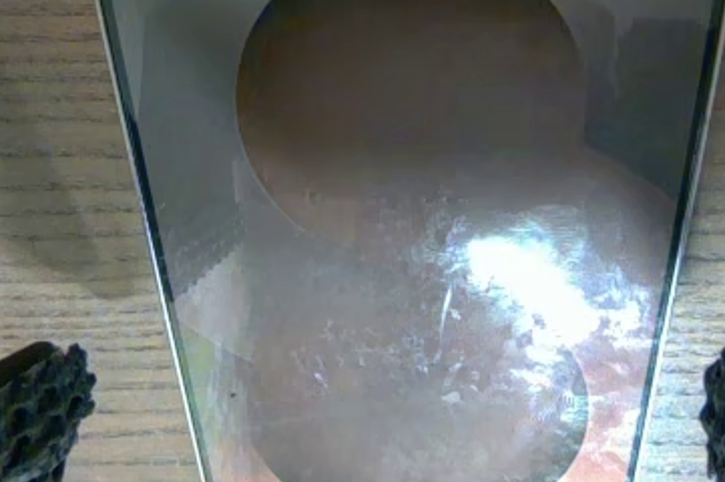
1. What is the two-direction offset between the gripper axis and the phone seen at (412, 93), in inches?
Move the gripper 0.1 inches to the right and 1.5 inches up.
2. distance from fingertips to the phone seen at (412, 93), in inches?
1.7 inches from the fingertips.
